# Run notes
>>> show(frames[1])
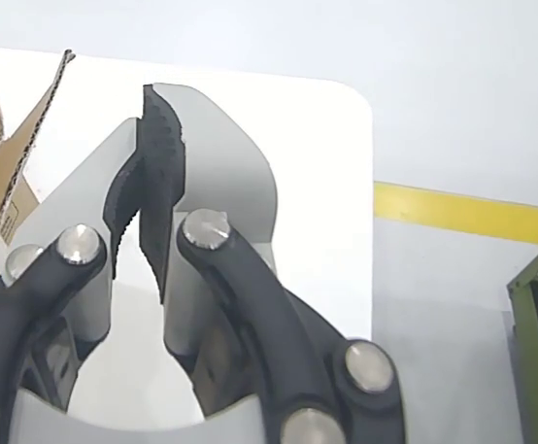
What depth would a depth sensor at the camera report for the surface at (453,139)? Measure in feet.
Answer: 4.6 feet
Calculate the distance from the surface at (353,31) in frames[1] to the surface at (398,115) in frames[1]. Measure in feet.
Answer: 1.3 feet
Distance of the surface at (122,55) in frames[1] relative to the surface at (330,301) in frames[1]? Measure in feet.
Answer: 4.3 feet
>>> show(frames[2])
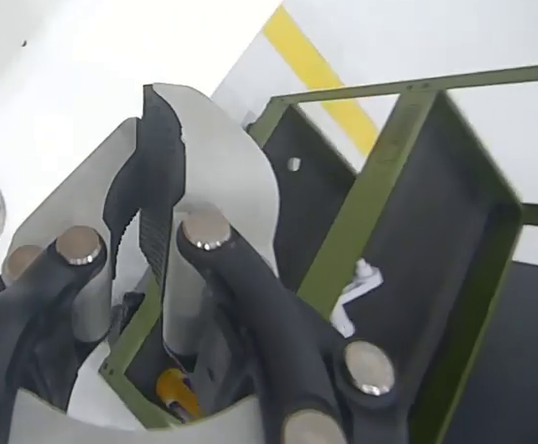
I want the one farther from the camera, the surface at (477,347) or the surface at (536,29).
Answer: the surface at (536,29)
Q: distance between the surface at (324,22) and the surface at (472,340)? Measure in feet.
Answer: 2.8 feet
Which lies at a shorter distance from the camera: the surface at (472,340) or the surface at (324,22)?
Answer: the surface at (472,340)
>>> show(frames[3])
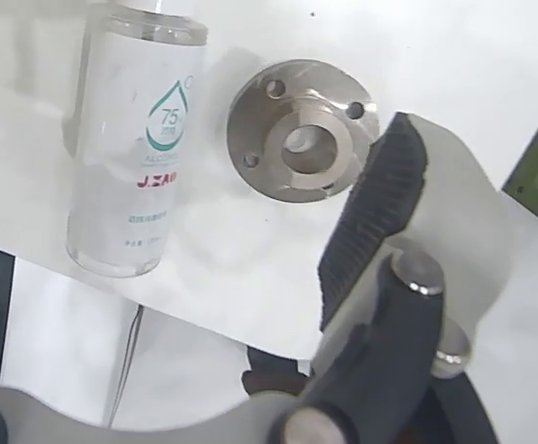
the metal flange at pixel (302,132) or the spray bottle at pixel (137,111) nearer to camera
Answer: the spray bottle
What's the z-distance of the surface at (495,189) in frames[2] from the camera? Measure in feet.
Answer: 3.2 feet
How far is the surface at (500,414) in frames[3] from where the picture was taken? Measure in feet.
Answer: 3.9 feet
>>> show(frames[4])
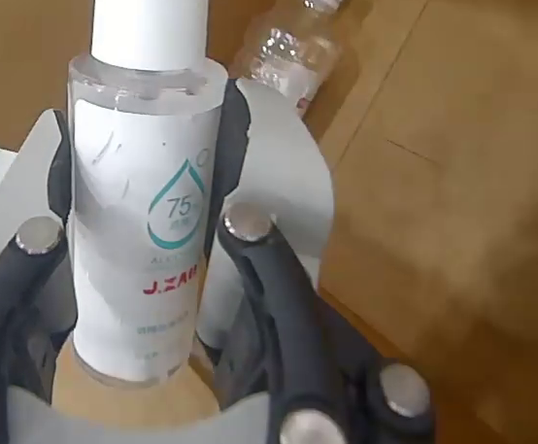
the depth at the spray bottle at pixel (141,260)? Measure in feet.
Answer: 0.4 feet
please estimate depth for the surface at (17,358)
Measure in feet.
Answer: 0.2 feet
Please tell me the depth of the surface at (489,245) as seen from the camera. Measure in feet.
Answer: 1.0 feet
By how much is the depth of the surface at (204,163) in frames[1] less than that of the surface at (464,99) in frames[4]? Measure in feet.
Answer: 0.7 feet
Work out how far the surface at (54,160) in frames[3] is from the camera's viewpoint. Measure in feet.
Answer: 0.6 feet
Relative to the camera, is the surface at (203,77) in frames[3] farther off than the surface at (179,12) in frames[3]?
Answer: yep
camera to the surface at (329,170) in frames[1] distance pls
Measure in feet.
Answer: 1.6 feet
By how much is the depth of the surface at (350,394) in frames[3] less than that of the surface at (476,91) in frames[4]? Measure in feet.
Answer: 0.8 feet
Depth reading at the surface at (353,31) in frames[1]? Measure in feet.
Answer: 5.2 feet
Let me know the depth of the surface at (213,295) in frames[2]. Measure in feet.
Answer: 0.3 feet
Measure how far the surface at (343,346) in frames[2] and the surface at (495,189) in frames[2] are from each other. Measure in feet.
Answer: 3.3 feet
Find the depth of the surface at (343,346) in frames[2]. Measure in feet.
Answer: 0.3 feet
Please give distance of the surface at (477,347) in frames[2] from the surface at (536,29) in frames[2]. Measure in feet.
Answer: 5.6 feet
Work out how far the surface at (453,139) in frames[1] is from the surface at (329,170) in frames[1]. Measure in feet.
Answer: 3.3 feet
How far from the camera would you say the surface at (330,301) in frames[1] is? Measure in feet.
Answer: 1.4 feet
